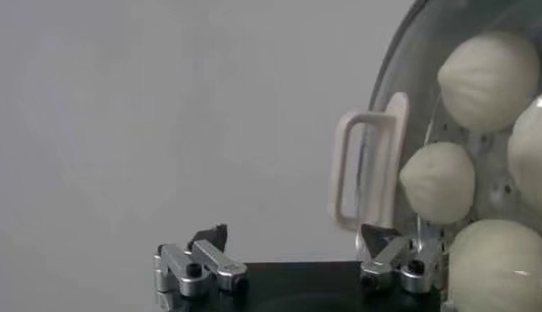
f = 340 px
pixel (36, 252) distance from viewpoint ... 57 cm
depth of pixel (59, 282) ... 58 cm
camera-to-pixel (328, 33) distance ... 56 cm
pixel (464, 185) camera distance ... 28 cm
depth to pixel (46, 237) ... 57 cm
